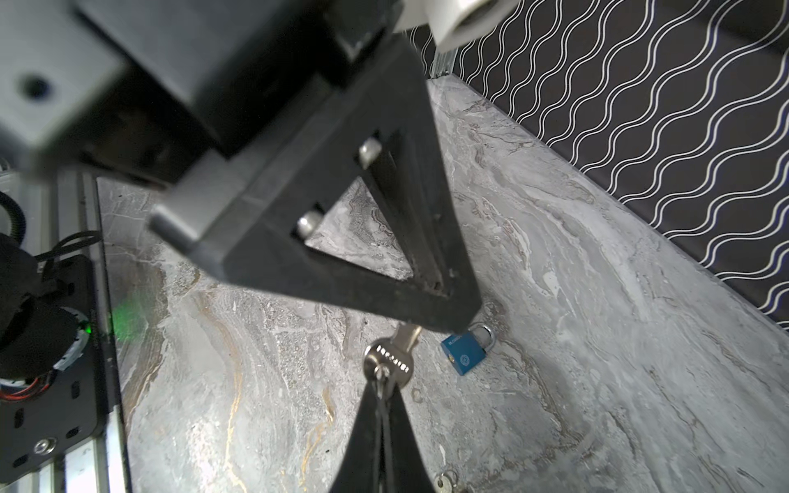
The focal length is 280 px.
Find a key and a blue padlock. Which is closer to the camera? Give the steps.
Key: pixel (387, 363), depth ≈ 9.2 cm
Blue padlock: pixel (464, 351), depth ≈ 30.1 cm
Compare the depths: 9.2 < 30.1
Closer: key
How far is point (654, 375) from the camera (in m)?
0.318
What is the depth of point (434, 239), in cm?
8.4
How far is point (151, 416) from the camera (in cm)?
26.0
